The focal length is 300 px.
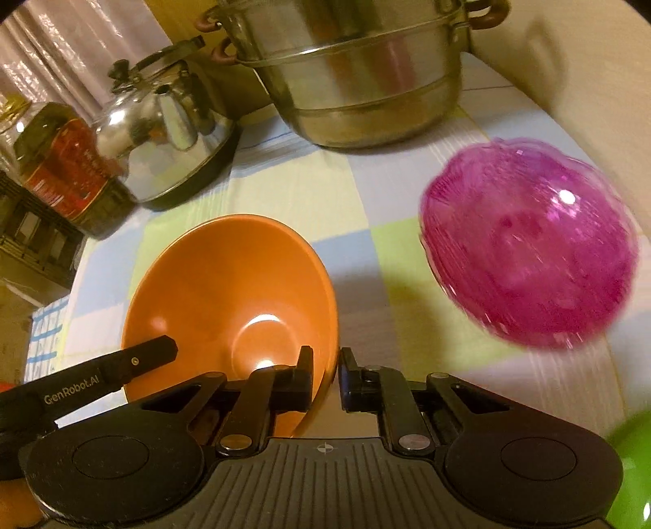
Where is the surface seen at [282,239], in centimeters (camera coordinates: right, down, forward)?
(-2.0, -1.9, 15.6)

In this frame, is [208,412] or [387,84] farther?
[387,84]

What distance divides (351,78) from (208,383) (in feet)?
0.983

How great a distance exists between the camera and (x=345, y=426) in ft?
0.708

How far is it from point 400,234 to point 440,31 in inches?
8.98

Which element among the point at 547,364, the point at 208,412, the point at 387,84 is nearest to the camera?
the point at 208,412

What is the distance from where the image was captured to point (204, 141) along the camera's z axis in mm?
403

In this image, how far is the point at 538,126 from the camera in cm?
28.5

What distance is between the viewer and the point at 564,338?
0.499 ft

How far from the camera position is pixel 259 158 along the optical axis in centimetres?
42.2

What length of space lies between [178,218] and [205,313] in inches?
11.55

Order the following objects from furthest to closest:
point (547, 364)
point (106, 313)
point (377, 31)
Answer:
point (106, 313)
point (377, 31)
point (547, 364)

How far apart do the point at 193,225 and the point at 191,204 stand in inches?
1.95

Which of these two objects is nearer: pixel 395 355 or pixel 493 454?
pixel 493 454

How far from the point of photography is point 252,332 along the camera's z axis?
20.2cm

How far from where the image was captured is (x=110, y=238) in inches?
19.31

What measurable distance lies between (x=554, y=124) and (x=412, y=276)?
12.16 inches

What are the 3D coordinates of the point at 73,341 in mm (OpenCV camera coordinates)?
(-432, 112, 394)

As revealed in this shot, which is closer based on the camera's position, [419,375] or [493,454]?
[493,454]

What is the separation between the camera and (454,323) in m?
0.227

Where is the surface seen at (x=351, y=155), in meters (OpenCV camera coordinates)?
(0.038, -0.152, 0.359)

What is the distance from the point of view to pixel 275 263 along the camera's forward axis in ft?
0.575

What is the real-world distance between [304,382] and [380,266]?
0.194m
